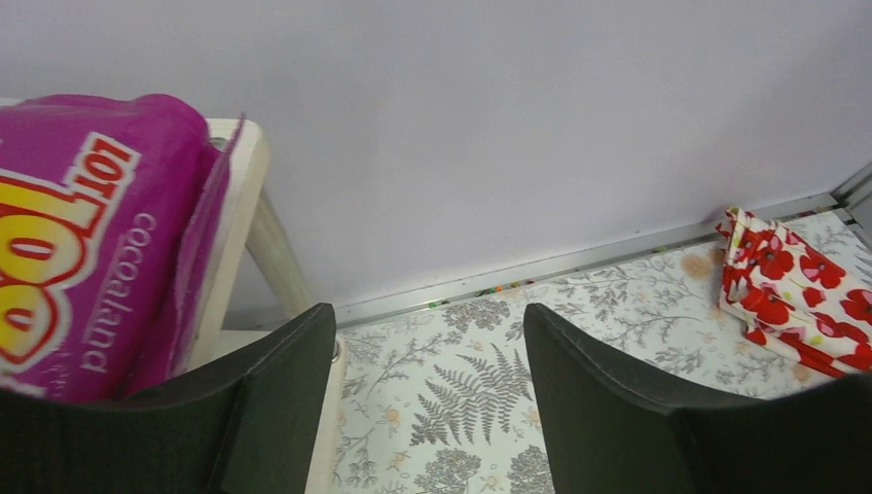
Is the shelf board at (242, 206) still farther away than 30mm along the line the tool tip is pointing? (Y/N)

Y

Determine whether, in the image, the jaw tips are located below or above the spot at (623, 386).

above

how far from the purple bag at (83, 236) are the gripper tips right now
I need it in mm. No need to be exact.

97mm

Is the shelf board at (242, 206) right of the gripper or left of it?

left

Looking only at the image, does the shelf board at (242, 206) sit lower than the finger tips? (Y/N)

N

